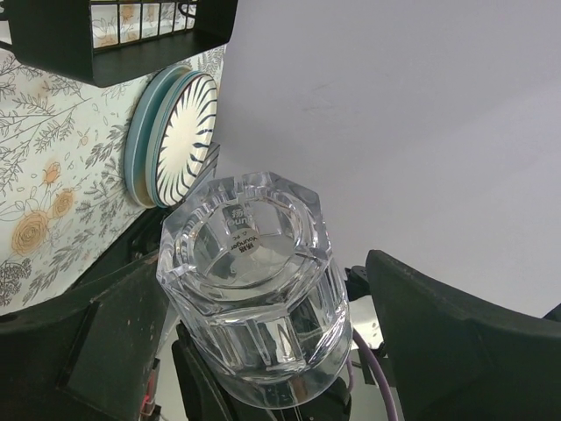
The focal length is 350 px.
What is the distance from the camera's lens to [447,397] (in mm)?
79

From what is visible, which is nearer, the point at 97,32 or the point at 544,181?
the point at 97,32

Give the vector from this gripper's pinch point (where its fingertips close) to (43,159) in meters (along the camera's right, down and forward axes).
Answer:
(-0.191, -0.064, 0.135)

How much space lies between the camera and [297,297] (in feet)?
0.416

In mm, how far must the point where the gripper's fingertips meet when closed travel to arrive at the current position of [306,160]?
665

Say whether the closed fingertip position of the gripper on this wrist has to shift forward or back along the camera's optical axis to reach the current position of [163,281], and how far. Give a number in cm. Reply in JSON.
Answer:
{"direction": "back", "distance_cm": 2.6}

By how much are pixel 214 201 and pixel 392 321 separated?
80 millimetres

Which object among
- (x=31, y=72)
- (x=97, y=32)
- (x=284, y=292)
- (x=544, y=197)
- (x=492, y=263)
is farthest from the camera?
(x=492, y=263)

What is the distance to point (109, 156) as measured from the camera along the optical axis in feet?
1.252

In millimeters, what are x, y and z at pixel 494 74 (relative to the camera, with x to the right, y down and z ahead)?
(410, -257, 630)

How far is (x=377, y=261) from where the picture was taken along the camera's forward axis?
0.132 meters

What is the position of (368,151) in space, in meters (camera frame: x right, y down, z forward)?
(0.208, -0.137, 0.753)

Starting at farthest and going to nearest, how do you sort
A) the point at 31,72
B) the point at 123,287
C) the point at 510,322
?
the point at 31,72 > the point at 123,287 > the point at 510,322

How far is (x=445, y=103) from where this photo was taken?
67.2cm

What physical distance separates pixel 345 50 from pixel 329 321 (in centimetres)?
63.9

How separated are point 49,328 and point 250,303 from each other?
0.068 metres

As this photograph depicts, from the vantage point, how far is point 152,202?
49.0cm

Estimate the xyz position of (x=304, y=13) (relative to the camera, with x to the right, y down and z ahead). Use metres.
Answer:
(0.058, -0.374, 0.638)

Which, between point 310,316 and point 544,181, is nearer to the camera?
point 310,316

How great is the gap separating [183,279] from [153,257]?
0.014 meters

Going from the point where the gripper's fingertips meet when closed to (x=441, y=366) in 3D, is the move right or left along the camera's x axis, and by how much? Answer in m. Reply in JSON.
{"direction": "right", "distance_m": 0.042}

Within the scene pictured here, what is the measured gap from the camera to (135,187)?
17.16 inches

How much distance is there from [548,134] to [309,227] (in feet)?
2.505

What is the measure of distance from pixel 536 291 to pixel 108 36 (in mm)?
1048

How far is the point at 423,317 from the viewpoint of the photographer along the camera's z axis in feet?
0.301

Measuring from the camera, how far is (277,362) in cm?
13.7

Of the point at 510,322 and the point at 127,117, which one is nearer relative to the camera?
the point at 510,322
